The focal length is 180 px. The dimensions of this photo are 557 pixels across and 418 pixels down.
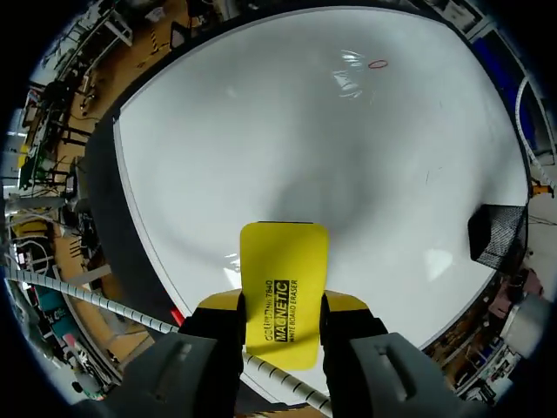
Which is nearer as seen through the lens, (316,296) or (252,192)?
(316,296)

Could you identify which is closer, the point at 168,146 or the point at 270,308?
the point at 270,308

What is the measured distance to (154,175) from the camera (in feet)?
0.58

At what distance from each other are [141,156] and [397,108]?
0.32m

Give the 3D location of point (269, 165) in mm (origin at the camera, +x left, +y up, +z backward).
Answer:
(13, 45, -171)

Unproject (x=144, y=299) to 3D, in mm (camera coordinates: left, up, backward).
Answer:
(204, -126, -189)

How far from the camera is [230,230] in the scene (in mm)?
176

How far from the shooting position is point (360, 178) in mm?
167

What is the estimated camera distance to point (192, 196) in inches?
6.92

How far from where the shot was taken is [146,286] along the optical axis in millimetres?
187

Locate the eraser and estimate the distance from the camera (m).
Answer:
(283, 260), 0.091 m

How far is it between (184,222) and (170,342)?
0.15 metres

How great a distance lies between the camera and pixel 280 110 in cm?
16.7

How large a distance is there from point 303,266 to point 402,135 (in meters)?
0.18

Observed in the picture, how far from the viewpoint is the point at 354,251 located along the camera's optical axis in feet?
0.56

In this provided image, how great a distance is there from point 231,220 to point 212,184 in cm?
4.2

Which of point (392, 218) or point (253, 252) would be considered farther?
point (392, 218)

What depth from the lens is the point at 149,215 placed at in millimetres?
180
